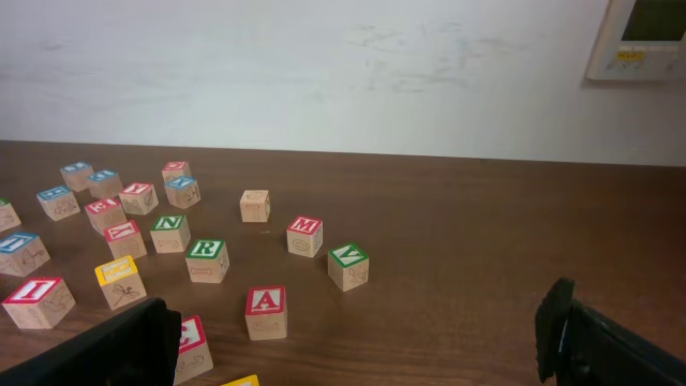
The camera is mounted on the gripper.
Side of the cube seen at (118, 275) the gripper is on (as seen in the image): right
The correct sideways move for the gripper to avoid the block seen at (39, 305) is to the right.
